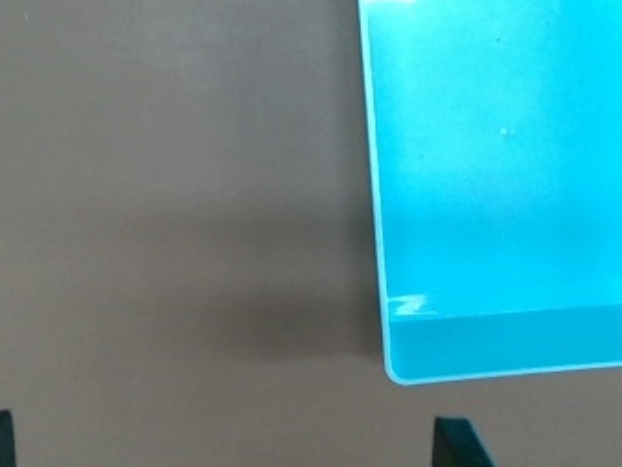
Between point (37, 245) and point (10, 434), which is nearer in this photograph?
point (10, 434)

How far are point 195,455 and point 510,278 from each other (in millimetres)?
303

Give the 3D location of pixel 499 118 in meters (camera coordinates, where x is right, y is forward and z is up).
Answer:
(0.150, 0.569, 0.092)

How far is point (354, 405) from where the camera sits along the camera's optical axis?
613 millimetres

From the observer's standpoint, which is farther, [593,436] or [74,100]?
[593,436]

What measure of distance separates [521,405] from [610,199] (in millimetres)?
186

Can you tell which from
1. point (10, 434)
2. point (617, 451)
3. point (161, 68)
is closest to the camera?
point (10, 434)

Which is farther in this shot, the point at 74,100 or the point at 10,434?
the point at 74,100

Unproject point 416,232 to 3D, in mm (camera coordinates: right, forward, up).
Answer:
(85, 585, 2)

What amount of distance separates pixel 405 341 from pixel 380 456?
0.401 feet

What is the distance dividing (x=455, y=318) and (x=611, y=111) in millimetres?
208

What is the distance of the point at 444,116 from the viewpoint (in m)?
0.567

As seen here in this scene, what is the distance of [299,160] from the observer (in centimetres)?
57.0

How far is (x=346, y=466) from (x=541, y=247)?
0.808 ft

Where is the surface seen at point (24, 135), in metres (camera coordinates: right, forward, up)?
(-0.231, 0.560, 0.080)

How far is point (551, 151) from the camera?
1.888 ft

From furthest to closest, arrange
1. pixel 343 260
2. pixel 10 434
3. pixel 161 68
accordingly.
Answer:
pixel 343 260 → pixel 161 68 → pixel 10 434

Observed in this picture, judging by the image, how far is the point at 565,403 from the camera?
61.8cm

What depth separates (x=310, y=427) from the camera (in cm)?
61.6

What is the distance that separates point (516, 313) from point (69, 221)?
1.228 ft

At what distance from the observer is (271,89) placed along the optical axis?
0.558 meters

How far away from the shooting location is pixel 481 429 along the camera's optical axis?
621 mm

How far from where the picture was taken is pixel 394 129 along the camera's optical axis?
1.864 ft
